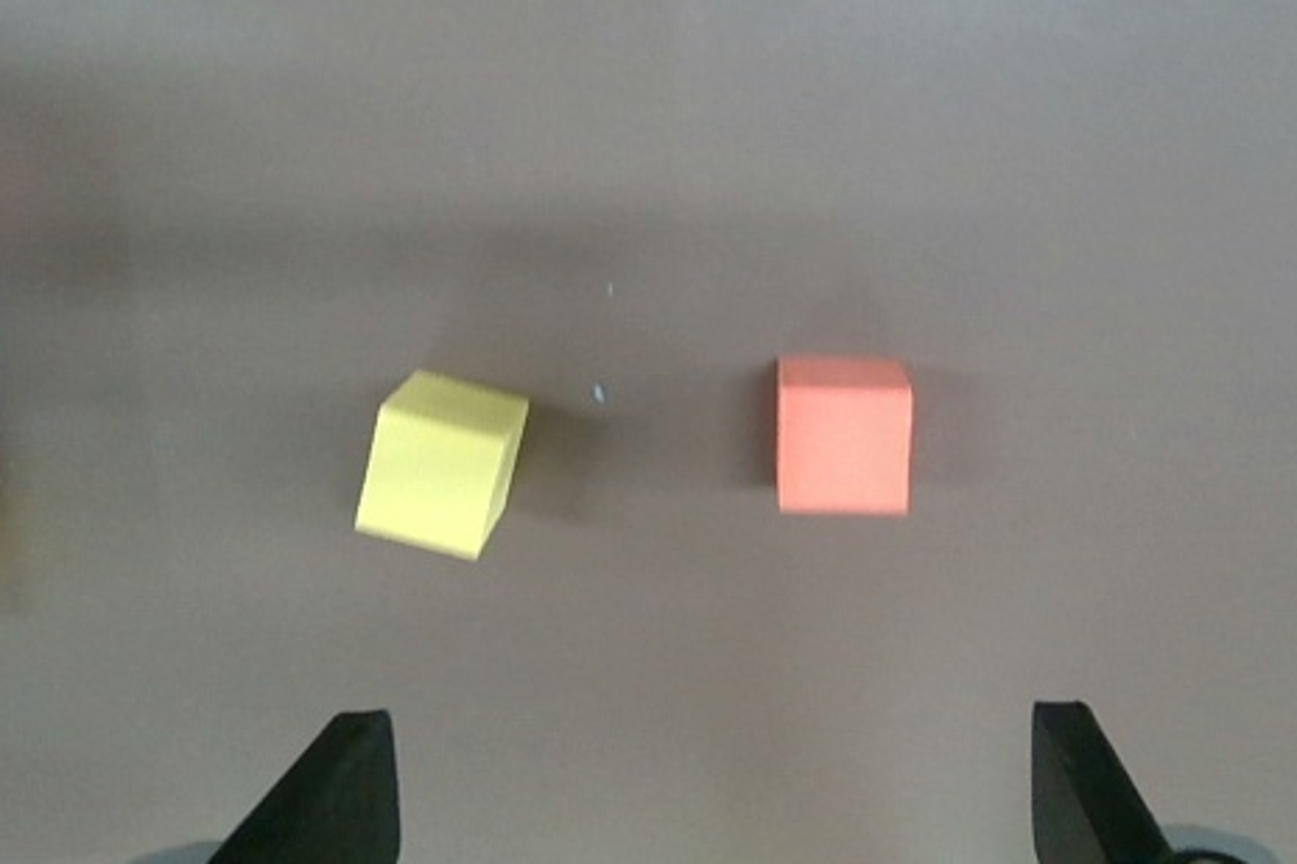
<question>Does the yellow cube at x=448, y=432 appear somewhere other than right of the photo's centre?</question>
<answer>Yes</answer>
<question>If the yellow cube at x=448, y=432 and the orange cube at x=845, y=404 were swept rightward together in the camera's view, which of the orange cube at x=845, y=404 or the yellow cube at x=448, y=432 would be at the back, liable to be bumped from behind?</question>
<answer>The yellow cube</answer>
